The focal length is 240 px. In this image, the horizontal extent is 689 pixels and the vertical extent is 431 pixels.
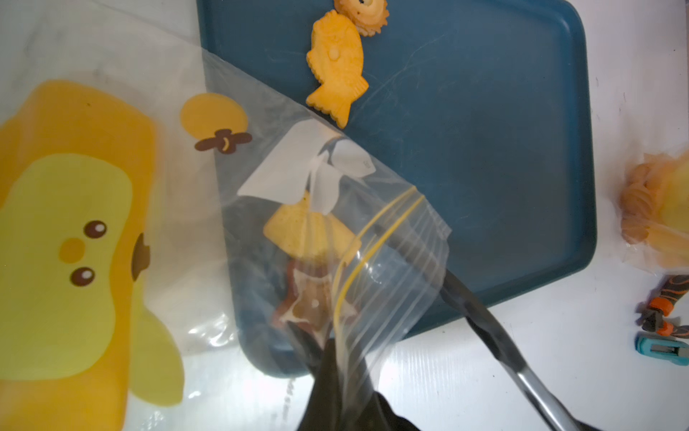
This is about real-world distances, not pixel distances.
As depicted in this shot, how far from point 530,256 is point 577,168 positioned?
0.121 m

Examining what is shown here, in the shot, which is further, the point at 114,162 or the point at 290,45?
the point at 290,45

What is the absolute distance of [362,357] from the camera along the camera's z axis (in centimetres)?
8.1

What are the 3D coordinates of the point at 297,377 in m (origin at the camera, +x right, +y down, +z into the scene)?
(-0.029, 0.097, 0.153)

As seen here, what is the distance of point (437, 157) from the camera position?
193 mm

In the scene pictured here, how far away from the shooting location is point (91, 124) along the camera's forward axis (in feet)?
0.342

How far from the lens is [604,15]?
304 mm

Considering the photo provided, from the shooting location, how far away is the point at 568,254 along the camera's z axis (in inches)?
10.37

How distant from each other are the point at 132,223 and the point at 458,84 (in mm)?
238

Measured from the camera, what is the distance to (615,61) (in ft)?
1.030

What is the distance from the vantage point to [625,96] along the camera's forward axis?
323 mm

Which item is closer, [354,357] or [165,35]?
[354,357]

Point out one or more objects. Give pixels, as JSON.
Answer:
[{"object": "clear zip bag", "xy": [392, 268]}]

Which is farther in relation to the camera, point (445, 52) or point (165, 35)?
point (445, 52)

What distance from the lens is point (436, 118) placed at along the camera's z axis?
19.3 cm

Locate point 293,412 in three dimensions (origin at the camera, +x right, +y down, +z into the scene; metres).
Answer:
(-0.032, 0.121, 0.156)

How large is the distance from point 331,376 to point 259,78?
149 millimetres

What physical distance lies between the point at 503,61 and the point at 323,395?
28.5 cm
